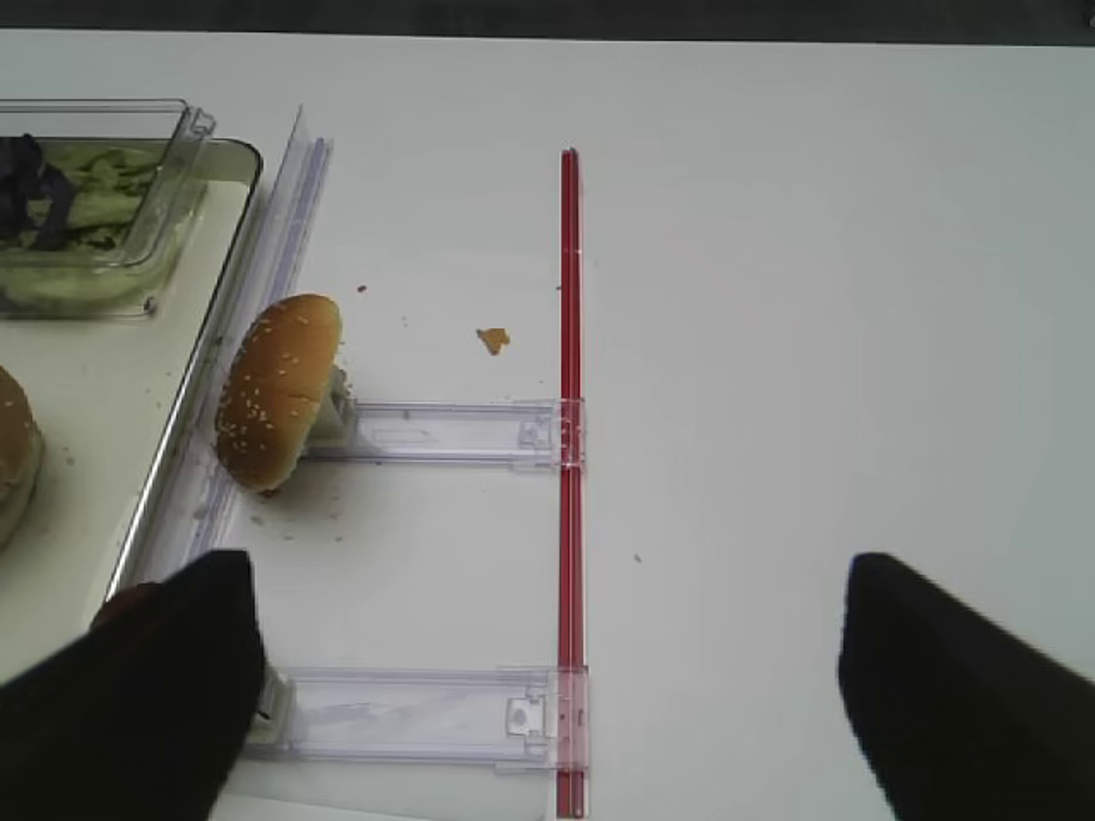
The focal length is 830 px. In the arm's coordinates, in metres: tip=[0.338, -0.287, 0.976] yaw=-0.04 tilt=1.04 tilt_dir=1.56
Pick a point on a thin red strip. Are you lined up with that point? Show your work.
Thin red strip: at (570, 445)
Going straight down, the gripper lands: below the image
Gap right in the image: about 0.002 m
Gap up in the image: about 0.179 m
Image right, in the arm's axes = (cos(yaw), sin(yaw)) = (cos(-0.04), sin(-0.04)) = (0.999, -0.040)
Image up, in the arm's axes = (-sin(yaw), cos(yaw)) = (0.040, 0.999)
Move = gap right * image right + gap up * image up = 0.002 * (0.999, -0.040) + 0.179 * (0.040, 0.999) = (0.009, 0.179) m
Target = tip + move = (0.338, -0.287) + (0.009, 0.179) = (0.347, -0.108) m
Length of the move = sqrt(0.009^2 + 0.179^2) = 0.179 m
Lined up (within 0.02 m)? 0.179 >= 0.02, so no
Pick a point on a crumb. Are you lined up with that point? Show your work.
Crumb: at (491, 339)
Going straight down, the gripper lands: below the image
Gap right in the image: about -0.040 m
Gap up in the image: about 0.248 m
Image right, in the arm's axes = (cos(yaw), sin(yaw)) = (cos(-0.04), sin(-0.04)) = (0.999, -0.040)
Image up, in the arm's axes = (-sin(yaw), cos(yaw)) = (0.040, 0.999)
Move = gap right * image right + gap up * image up = -0.040 * (0.999, -0.040) + 0.248 * (0.040, 0.999) = (-0.030, 0.249) m
Target = tip + move = (0.338, -0.287) + (-0.030, 0.249) = (0.308, -0.038) m
Length of the move = sqrt((-0.030)^2 + 0.249^2) = 0.251 m
Lined up (within 0.02 m)? 0.251 >= 0.02, so no
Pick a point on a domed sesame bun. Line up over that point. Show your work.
Domed sesame bun: at (279, 414)
Going straight down, the gripper lands: below the image
Gap right in the image: about -0.111 m
Gap up in the image: about 0.145 m
Image right, in the arm's axes = (cos(yaw), sin(yaw)) = (cos(-0.04), sin(-0.04)) = (0.999, -0.040)
Image up, in the arm's axes = (-sin(yaw), cos(yaw)) = (0.040, 0.999)
Move = gap right * image right + gap up * image up = -0.111 * (0.999, -0.040) + 0.145 * (0.040, 0.999) = (-0.105, 0.149) m
Target = tip + move = (0.338, -0.287) + (-0.105, 0.149) = (0.233, -0.138) m
Length of the move = sqrt((-0.105)^2 + 0.149^2) = 0.182 m
Lined up to begin with (within 0.02 m)? 0.182 >= 0.02, so no
